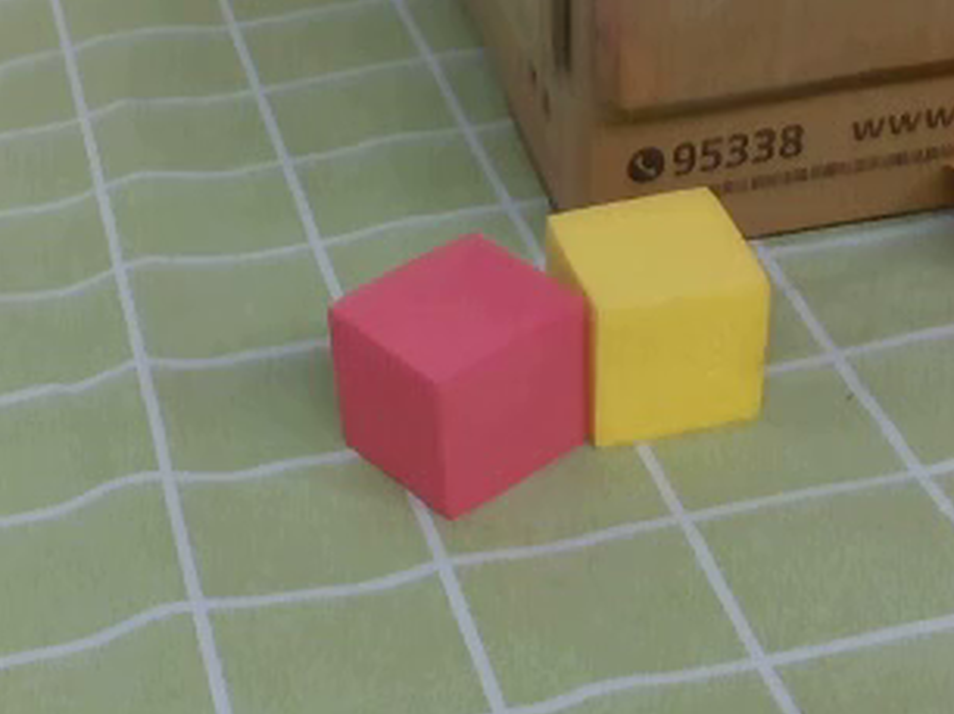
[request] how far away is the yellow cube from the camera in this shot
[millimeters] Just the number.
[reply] 371
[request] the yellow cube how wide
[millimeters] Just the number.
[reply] 35
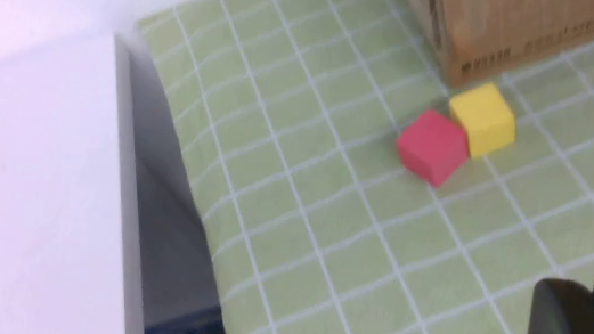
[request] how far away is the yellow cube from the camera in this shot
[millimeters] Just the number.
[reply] 500
